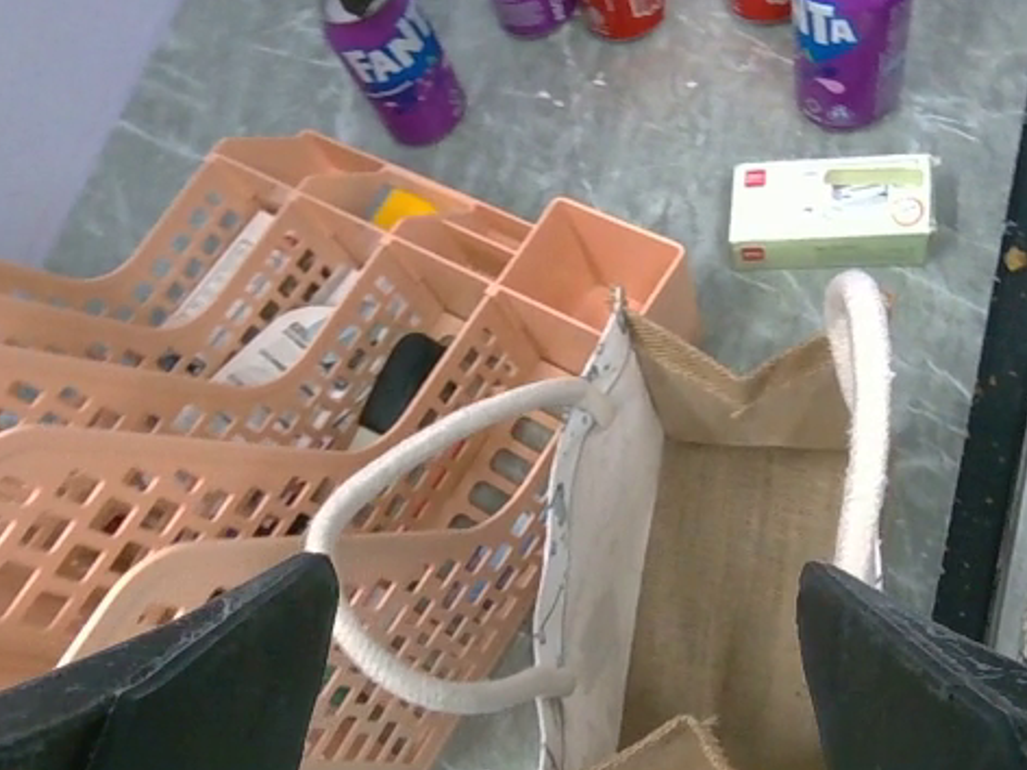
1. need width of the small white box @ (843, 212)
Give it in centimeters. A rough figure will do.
Best guess: 6 cm.
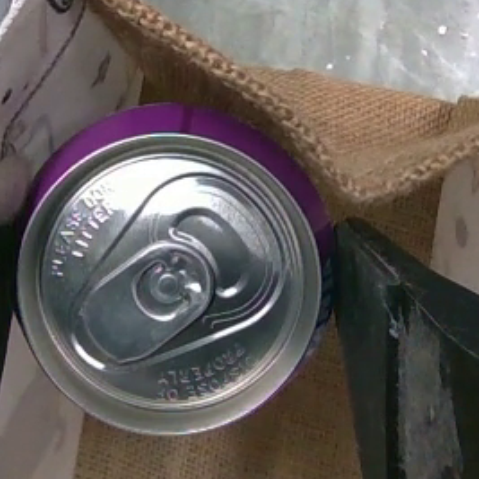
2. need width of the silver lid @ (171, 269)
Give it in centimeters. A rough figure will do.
Best guess: 5 cm.
